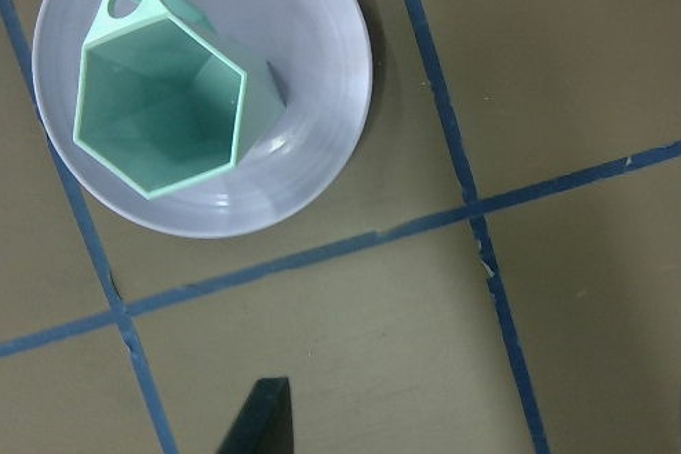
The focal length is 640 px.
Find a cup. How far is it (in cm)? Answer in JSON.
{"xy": [160, 102], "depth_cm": 36.9}
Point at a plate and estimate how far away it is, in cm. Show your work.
Position in the image: (312, 33)
Endpoints: (32, 66), (371, 66)
Size in pixels = 371 − 32 = 339 px
Real size ≈ 20.1 cm
Distance = focal length × real size / size in pixels = 640 × 20.1 / 339 = 37.9 cm
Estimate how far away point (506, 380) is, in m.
0.425
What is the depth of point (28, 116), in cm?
40.9
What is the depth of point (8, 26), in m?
0.401
